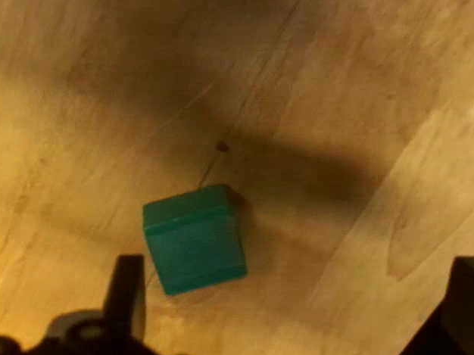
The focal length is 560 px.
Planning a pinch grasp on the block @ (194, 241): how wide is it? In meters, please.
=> 0.043 m
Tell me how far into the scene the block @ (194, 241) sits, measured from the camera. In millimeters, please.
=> 254 mm
